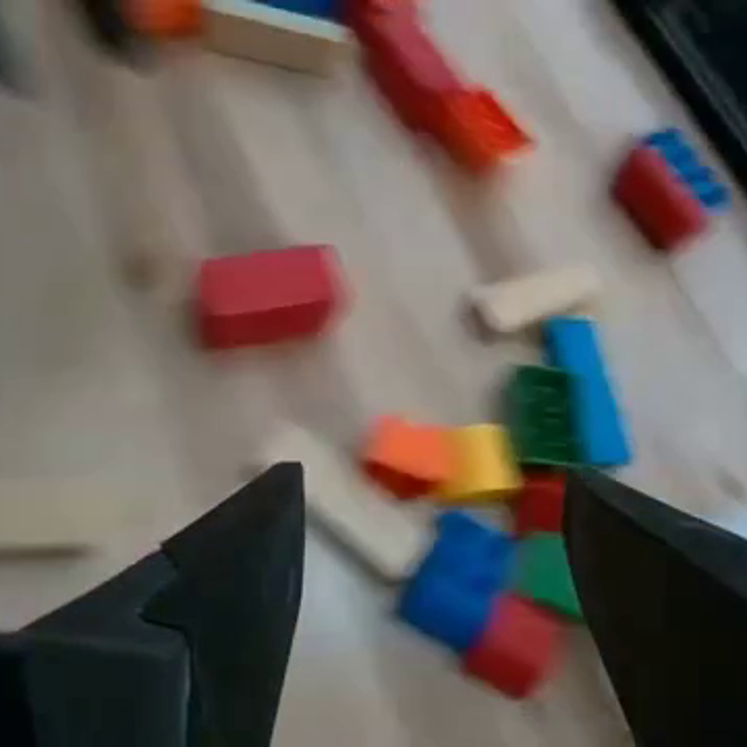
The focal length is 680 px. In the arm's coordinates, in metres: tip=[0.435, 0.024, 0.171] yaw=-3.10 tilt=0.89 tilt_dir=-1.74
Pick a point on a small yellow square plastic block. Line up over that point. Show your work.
Small yellow square plastic block: at (484, 480)
Spot straight below the gripper: (289, 636)
Error right in the image ≈ 0.076 m
Error up in the image ≈ 0.063 m
Image right, in the arm's axes = (cos(yaw), sin(yaw)) = (cos(-3.10), sin(-3.10)) = (-0.999, -0.042)
Image up, in the arm's axes = (-sin(yaw), cos(yaw)) = (0.042, -0.999)
Move = error right · image right + error up · image up = 0.076 · (-0.999, -0.042) + 0.063 · (0.042, -0.999) = (-0.073, -0.066) m
New position = tip + move = (0.435, 0.024) + (-0.073, -0.066) = (0.362, -0.042) m
Length of the move = √((-0.073)² + (-0.066)²) = 0.098 m
Already lined up (within 0.02 m)? 0.098 ≥ 0.02, so no
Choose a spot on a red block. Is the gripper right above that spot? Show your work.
Red block: at (268, 291)
Spot straight below the gripper: (289, 636)
Error right in the image ≈ -0.023 m
Error up in the image ≈ 0.131 m
Image right, in the arm's axes = (cos(yaw), sin(yaw)) = (cos(-3.10), sin(-3.10)) = (-0.999, -0.042)
Image up, in the arm's axes = (-sin(yaw), cos(yaw)) = (0.042, -0.999)
Move = error right · image right + error up · image up = -0.023 · (-0.999, -0.042) + 0.131 · (0.042, -0.999) = (0.028, -0.130) m
New position = tip + move = (0.435, 0.024) + (0.028, -0.130) = (0.463, -0.106) m
Length of the move = √(0.028² + (-0.130)²) = 0.133 m
Lined up (within 0.02 m)? 0.133 ≥ 0.02, so no
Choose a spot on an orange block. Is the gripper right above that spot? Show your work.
Orange block: at (405, 453)
Spot straight below the gripper: (289, 636)
Error right in the image ≈ 0.038 m
Error up in the image ≈ 0.066 m
Image right, in the arm's axes = (cos(yaw), sin(yaw)) = (cos(-3.10), sin(-3.10)) = (-0.999, -0.042)
Image up, in the arm's axes = (-sin(yaw), cos(yaw)) = (0.042, -0.999)
Move = error right · image right + error up · image up = 0.038 · (-0.999, -0.042) + 0.066 · (0.042, -0.999) = (-0.035, -0.068) m
New position = tip + move = (0.435, 0.024) + (-0.035, -0.068) = (0.400, -0.044) m
Length of the move = √((-0.035)² + (-0.068)²) = 0.076 m
Lined up (within 0.02 m)? 0.076 ≥ 0.02, so no
